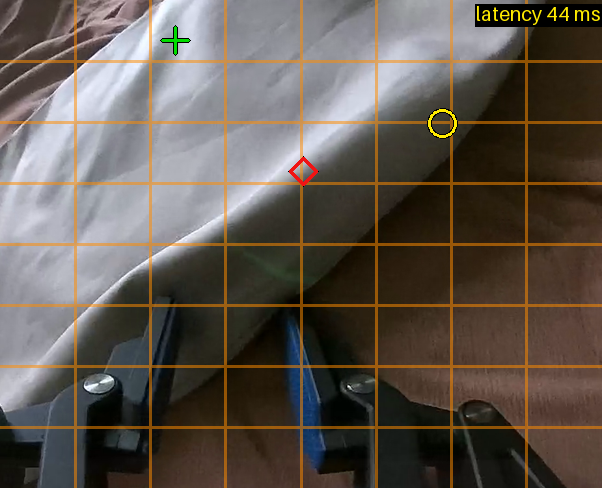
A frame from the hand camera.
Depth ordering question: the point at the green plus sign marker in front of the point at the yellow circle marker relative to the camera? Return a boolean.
false

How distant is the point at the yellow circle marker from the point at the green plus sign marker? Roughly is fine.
roughly 5 in

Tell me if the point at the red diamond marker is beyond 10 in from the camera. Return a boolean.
false

